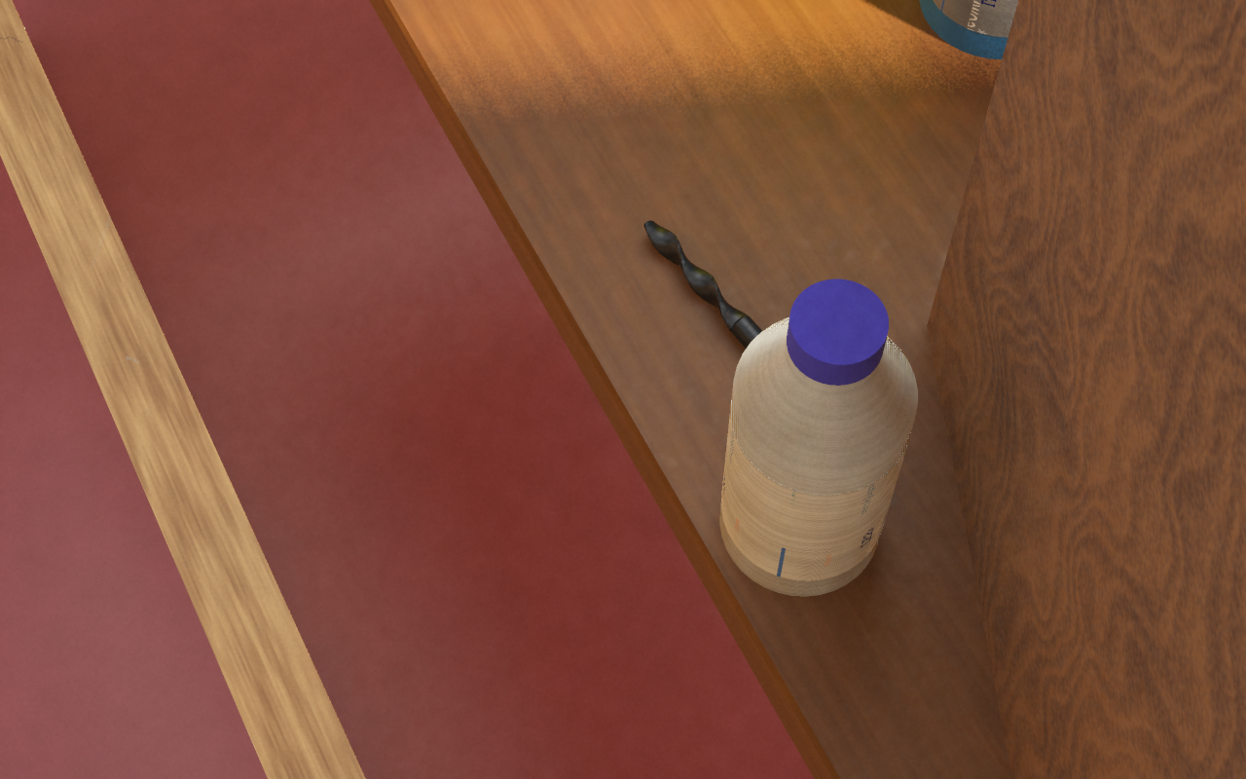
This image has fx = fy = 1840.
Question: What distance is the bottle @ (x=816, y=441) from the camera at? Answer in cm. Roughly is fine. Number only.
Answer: 57

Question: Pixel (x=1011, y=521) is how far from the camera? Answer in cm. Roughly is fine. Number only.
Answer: 61

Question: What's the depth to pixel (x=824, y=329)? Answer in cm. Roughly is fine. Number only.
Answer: 55

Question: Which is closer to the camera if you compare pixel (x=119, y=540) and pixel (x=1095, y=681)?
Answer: pixel (x=1095, y=681)

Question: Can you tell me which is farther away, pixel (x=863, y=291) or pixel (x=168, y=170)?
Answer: pixel (x=168, y=170)

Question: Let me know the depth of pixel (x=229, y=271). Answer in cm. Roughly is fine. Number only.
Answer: 181

